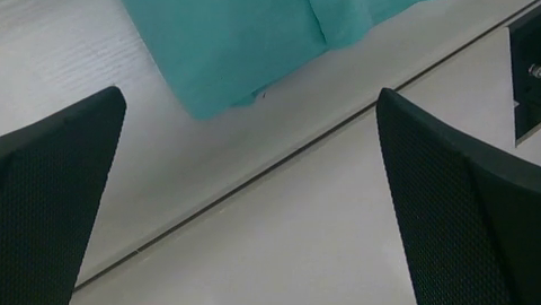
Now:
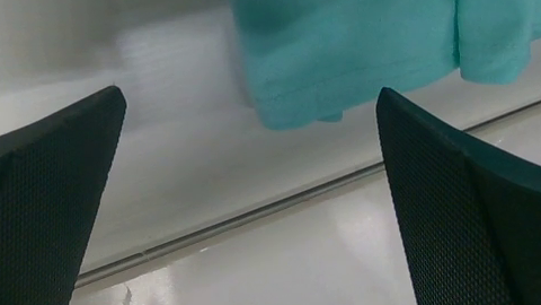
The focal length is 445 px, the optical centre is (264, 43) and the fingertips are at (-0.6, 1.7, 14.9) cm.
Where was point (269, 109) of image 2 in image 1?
[192, 103]
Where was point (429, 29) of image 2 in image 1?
[296, 21]
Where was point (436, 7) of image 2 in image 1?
[295, 4]
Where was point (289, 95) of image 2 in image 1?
[203, 90]
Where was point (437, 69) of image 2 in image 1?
[312, 48]
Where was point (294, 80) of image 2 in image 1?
[204, 77]
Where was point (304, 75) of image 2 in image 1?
[210, 72]
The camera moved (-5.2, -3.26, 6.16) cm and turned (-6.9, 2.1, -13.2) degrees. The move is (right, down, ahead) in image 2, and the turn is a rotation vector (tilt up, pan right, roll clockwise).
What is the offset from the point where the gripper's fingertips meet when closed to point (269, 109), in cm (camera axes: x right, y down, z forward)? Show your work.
Match in image 1: (192, 103)
Lens distortion: small
Without the rotation = (192, 103) rotated by (6.9, -2.1, 13.2) degrees = (170, 30)
Shift in x = 170 - 269 = -99 px
Pixels from centre = 170 - 264 = -94 px
Depth = (focal length · move right - pixels from centre · move ahead) / shift = (445 · (-5.2) - (-94) · 6.16) / (-99) = (-2314 - (-579.04)) / (-99) = -1734.96 / (-99) = 17.5 cm
Right of the camera = (x - centre x) · depth / focal length = (269 - 264) · 17.5 / 445 = 0.2 cm
Down from the camera = (y - centre y) · depth / focal length = (109 - 43) · 17.5 / 445 = 2.6 cm
From the fingertips = (right, down, depth) - fingertips = (0.2, 2.6, 17.5) - (-0.6, 1.7, 14.9) = (0.8, 0.9, 2.6) cm
If I closed now, would that point be between the fingertips? no
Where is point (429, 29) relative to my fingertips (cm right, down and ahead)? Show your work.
Match in image 1: (296, 21)
Lens distortion: small
Without the rotation = (296, 21) rotated by (6.9, -2.1, 13.2) degrees = (290, -27)
Shift in x = 290 - 429 = -139 px
Pixels from centre = 290 - 264 = 26 px
Depth = (focal length · move right - pixels from centre · move ahead) / shift = (445 · (-5.2) - 26 · 6.16) / (-139) = (-2314 - 160.16) / (-139) = -2474.16 / (-139) = 17.8 cm
Right of the camera = (x - centre x) · depth / focal length = (429 - 264) · 17.8 / 445 = 6.6 cm
Down from the camera = (y - centre y) · depth / focal length = (29 - 43) · 17.8 / 445 = -0.6 cm
From the fingertips = (right, down, depth) - fingertips = (6.6, -0.6, 17.8) - (-0.6, 1.7, 14.9) = (7.2, -2.3, 2.9) cm
If I closed now, would that point be between the fingertips? no
